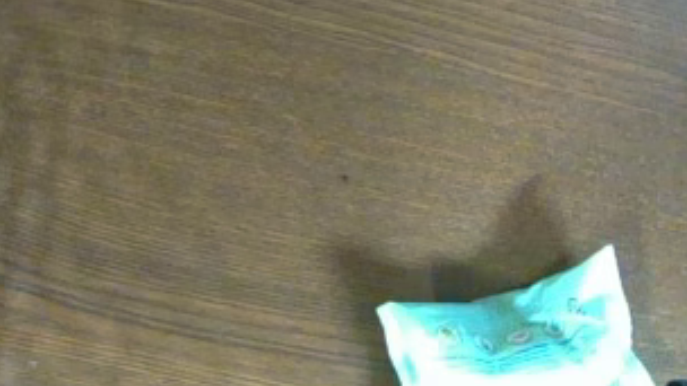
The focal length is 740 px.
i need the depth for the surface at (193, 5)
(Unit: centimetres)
37.3

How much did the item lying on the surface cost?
I can't tell its price from a photo.

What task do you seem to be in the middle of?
I may be about to handle the packet, but the photo doesn't make the task clear.

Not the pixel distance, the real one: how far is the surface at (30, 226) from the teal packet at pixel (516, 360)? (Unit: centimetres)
24.5

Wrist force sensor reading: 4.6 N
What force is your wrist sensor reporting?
My wrist force sensor reads 4.6 N.

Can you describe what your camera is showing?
A shiny, soft-looking packet in pale teal and white lies at the bottom right of a brown wood-grain surface, casting a shadow.

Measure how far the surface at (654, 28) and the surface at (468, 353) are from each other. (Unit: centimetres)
20.3

